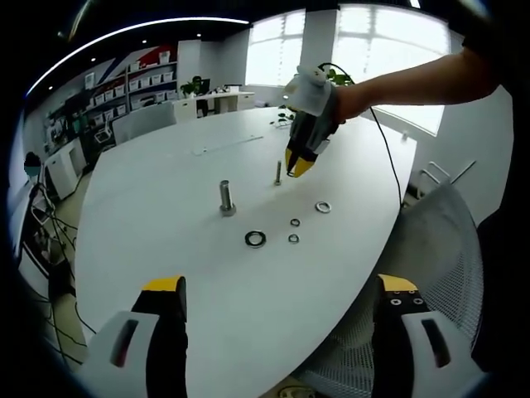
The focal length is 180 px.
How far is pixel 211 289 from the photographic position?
206mm

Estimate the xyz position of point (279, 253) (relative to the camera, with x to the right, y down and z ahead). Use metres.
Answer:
(0.007, 0.078, 0.265)

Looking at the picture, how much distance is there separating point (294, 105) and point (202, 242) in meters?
0.255

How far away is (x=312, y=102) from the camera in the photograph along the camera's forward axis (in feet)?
0.698

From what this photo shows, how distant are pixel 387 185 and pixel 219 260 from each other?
1.671ft

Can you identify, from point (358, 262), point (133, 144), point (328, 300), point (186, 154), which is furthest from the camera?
point (133, 144)

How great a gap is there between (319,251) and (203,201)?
25.0 centimetres

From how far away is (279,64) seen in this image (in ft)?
8.407

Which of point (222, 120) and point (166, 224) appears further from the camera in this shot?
point (222, 120)

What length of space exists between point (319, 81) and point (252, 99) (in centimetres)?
335.7

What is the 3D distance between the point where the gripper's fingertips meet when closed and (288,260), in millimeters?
144

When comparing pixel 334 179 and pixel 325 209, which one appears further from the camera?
pixel 334 179

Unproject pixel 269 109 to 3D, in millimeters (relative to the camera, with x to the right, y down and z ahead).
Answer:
(-44, -758, 1289)

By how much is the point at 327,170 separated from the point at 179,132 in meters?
0.743

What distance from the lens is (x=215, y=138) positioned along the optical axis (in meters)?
0.667

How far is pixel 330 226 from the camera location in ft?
1.046

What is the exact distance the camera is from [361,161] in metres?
0.587

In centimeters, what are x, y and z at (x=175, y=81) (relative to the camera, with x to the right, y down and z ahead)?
(-253.2, -307.3, 311.6)

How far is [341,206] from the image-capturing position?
36.7cm

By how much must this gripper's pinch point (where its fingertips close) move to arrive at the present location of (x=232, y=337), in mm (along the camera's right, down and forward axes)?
(-54, 101, 43)

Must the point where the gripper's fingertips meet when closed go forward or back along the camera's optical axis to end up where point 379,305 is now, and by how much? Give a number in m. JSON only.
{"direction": "back", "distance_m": 0.042}

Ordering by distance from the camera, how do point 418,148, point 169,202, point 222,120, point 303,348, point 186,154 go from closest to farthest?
point 303,348
point 169,202
point 186,154
point 222,120
point 418,148

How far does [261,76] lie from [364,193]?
3681mm

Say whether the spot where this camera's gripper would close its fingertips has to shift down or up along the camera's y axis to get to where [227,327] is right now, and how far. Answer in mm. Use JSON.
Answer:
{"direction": "down", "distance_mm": 93}

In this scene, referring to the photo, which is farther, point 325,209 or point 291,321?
point 325,209

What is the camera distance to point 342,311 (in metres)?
0.191

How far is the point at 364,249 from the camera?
0.905 feet
